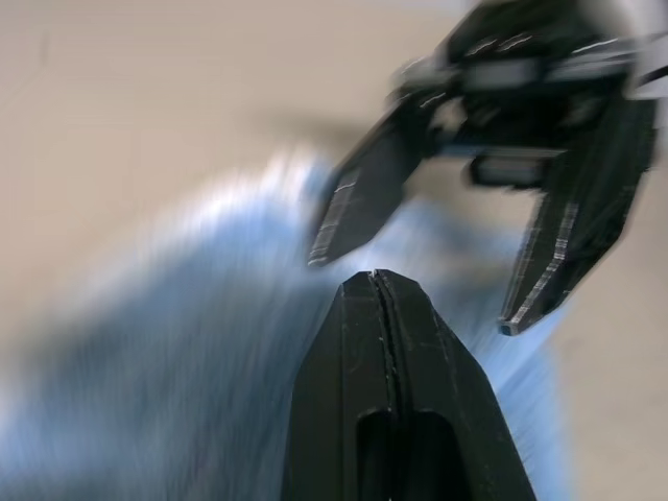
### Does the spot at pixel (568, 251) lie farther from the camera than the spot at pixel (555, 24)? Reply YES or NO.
NO.

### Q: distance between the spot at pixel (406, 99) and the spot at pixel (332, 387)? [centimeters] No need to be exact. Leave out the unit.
13

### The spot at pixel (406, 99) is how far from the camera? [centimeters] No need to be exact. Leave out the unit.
16

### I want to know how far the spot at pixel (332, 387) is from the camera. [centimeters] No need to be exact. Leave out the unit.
6

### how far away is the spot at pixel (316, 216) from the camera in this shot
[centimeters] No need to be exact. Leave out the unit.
13

